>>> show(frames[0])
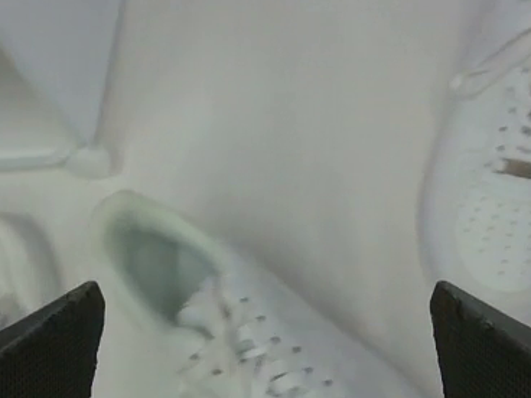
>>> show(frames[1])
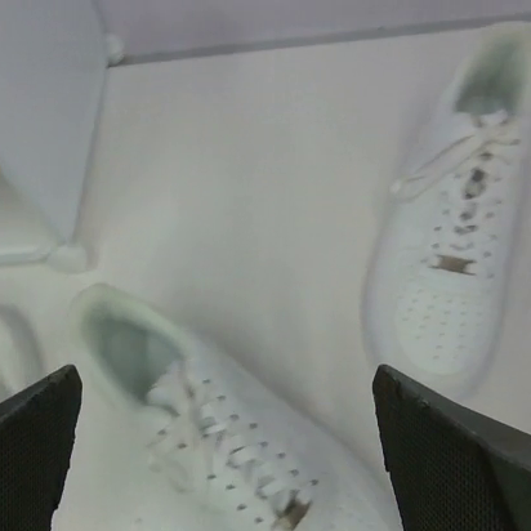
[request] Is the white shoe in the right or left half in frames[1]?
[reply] Right.
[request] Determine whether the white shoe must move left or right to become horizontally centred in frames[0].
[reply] Left.
